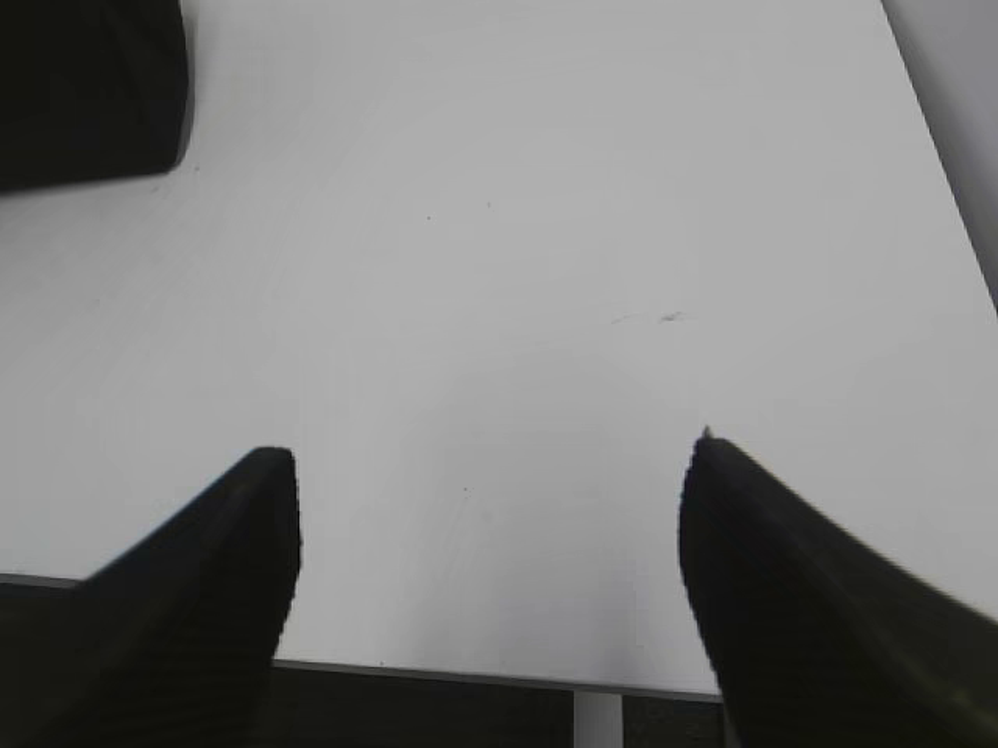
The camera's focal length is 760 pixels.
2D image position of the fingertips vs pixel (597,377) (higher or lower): lower
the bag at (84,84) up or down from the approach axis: up
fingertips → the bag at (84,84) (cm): 37.5
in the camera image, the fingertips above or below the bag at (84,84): below
